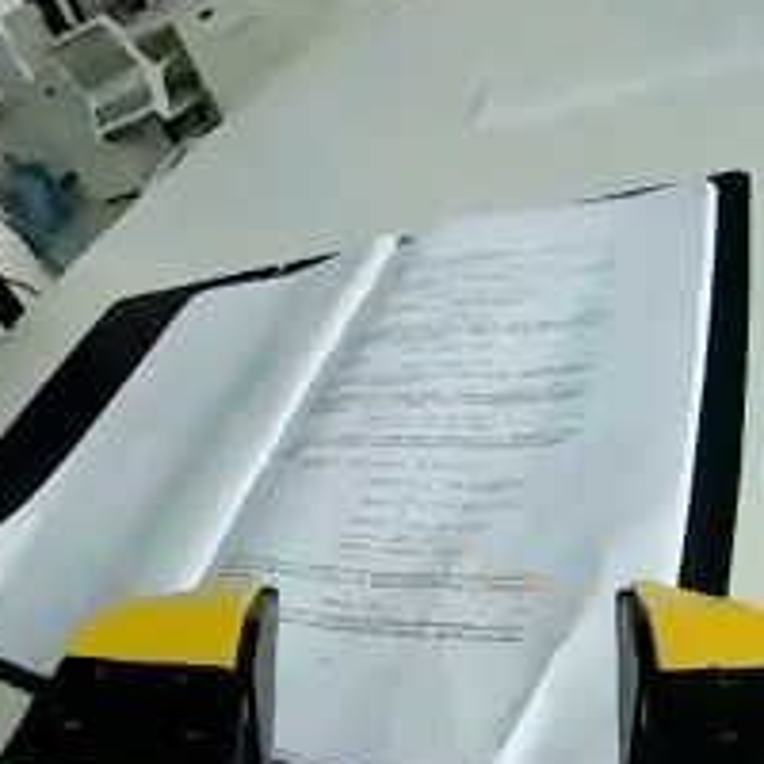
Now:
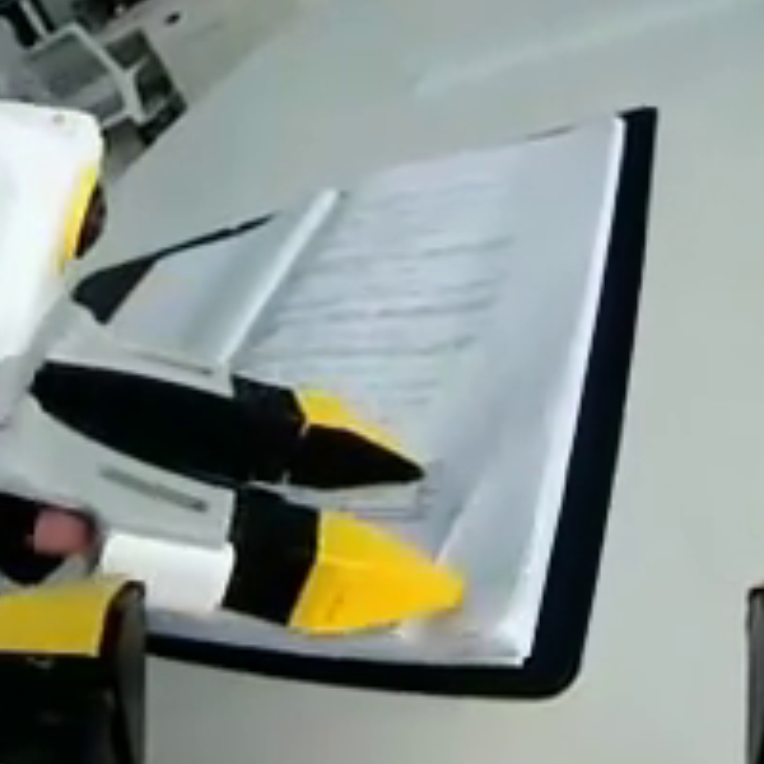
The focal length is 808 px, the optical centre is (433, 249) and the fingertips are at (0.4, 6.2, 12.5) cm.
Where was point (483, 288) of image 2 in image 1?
[572, 374]
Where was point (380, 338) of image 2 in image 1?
[459, 425]
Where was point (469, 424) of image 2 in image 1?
[567, 535]
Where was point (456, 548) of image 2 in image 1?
[558, 679]
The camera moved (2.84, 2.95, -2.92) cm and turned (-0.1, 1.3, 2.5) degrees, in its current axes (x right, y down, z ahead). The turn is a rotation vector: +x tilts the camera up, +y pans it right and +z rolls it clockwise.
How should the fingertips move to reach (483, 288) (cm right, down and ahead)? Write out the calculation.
Match in image 1: (572, 374)
Lens distortion: small
With the camera's turn undone = (572, 374) rotated by (0.1, -1.3, -2.5) degrees = (558, 366)
Disparity in y = 366 - 288 = 78 px
Pixels from centre = 366 - 249 = 117 px
Depth = (focal length * move down - pixels from centre * move ahead) / disparity = (808 * 2.95 - 117 * (-2.92)) / 78 = (2383.6 - (-341.64)) / 78 = 2725.24 / 78 = 34.9 cm
Right of the camera = (x - centre x) * depth / focal length = (483 - 433) * 34.9 / 808 = 2.2 cm
Down from the camera = (y - centre y) * depth / focal length = (288 - 249) * 34.9 / 808 = 1.7 cm
Offset = (right, down, depth) - fingertips = (2.2, 1.7, 34.9) - (0.4, 6.2, 12.5) = (1.8, -4.5, 22.4) cm
Is that point where the fingertips would close? no
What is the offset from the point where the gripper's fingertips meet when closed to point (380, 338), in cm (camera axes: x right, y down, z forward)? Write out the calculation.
Match in image 1: (459, 425)
Lens distortion: small
With the camera's turn undone = (459, 425) rotated by (0.1, -1.3, -2.5) degrees = (448, 423)
Disparity in y = 423 - 338 = 85 px
Pixels from centre = 423 - 249 = 174 px
Depth = (focal length * move down - pixels from centre * move ahead) / disparity = (808 * 2.95 - 174 * (-2.92)) / 85 = (2383.6 - (-508.08)) / 85 = 2891.68 / 85 = 34.0 cm
Right of the camera = (x - centre x) * depth / focal length = (380 - 433) * 34.0 / 808 = -2.2 cm
Down from the camera = (y - centre y) * depth / focal length = (338 - 249) * 34.0 / 808 = 3.7 cm
Offset = (right, down, depth) - fingertips = (-2.2, 3.7, 34.0) - (0.4, 6.2, 12.5) = (-2.6, -2.5, 21.5) cm
Is that point where the fingertips would close? no
